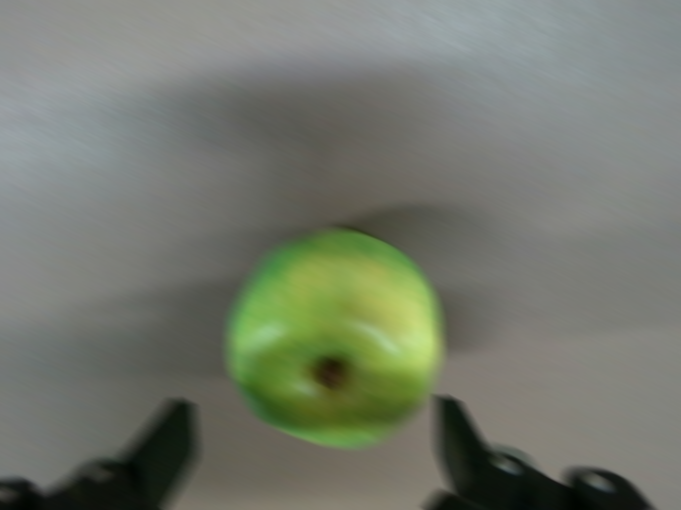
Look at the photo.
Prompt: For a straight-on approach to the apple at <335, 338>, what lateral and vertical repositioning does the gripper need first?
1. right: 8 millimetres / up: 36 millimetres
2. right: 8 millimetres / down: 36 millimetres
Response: 1

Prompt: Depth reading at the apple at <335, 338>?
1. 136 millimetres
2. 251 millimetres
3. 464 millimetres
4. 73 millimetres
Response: 1

